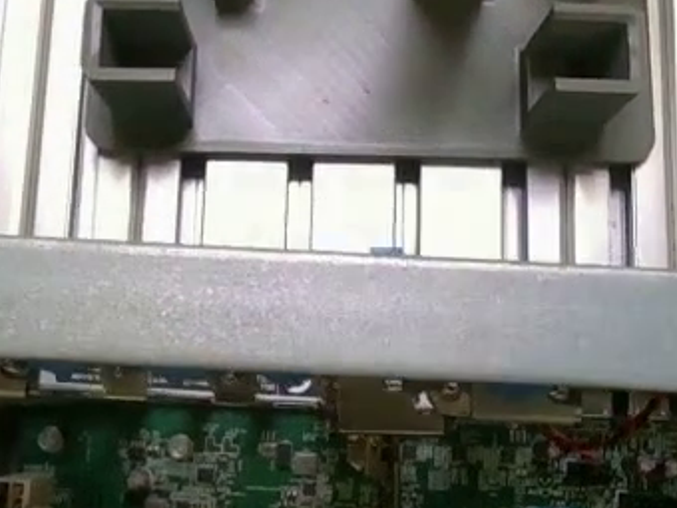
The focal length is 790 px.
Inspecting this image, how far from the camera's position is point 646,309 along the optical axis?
107mm

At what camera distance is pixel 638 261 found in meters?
0.29

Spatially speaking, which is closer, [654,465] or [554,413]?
[554,413]

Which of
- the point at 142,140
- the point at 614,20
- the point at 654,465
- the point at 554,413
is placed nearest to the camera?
the point at 554,413

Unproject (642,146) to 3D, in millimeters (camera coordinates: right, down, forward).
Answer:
(112, -40, 297)

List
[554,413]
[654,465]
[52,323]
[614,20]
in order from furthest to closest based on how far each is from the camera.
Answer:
[614,20] > [654,465] > [554,413] > [52,323]

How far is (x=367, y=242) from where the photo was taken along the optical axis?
0.28 meters

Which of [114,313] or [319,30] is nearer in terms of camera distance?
[114,313]

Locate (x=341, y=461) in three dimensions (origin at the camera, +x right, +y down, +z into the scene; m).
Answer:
(0.001, 0.067, 0.249)

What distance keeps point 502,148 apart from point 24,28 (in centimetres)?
18.6

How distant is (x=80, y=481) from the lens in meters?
0.24

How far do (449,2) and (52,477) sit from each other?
221 mm

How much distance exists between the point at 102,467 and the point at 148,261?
0.537ft

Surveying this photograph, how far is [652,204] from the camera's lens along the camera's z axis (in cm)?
29.7

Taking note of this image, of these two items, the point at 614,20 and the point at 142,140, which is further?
the point at 142,140

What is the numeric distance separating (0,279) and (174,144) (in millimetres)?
188

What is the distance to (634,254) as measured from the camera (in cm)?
29.2

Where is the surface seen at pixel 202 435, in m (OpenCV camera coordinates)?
(-0.044, 0.059, 0.249)

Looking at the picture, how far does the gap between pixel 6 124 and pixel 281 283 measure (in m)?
0.22

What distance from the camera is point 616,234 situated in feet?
0.97

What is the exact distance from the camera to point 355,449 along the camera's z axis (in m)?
0.25

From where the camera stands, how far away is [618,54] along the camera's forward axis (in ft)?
0.88

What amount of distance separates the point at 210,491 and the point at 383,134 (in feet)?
0.46
